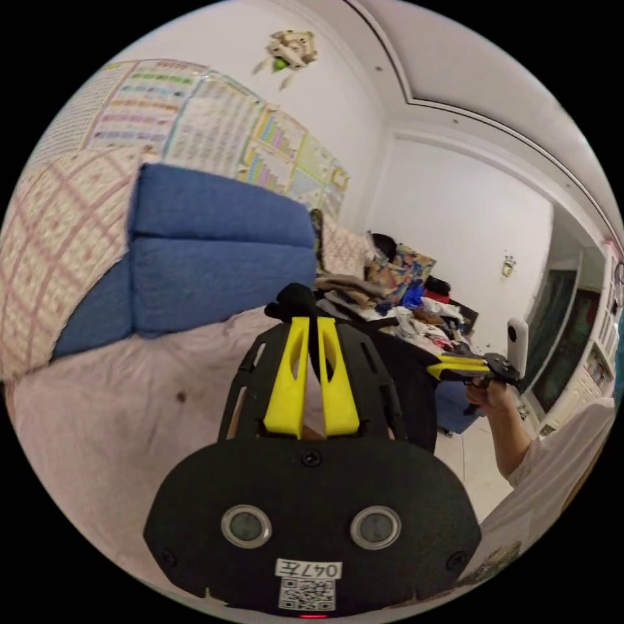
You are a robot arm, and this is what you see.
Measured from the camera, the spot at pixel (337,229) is 1.83 meters away.
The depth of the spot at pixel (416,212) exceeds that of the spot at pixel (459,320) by 0.54 meters.
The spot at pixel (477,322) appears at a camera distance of 2.57 meters.
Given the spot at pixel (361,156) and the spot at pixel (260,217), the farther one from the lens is the spot at pixel (361,156).
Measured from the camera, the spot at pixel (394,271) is 2.61 meters away.
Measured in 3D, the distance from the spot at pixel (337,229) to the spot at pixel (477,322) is 3.00 meters.
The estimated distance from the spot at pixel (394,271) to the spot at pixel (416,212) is 1.32 meters.
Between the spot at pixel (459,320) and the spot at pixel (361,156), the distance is 3.12 meters.
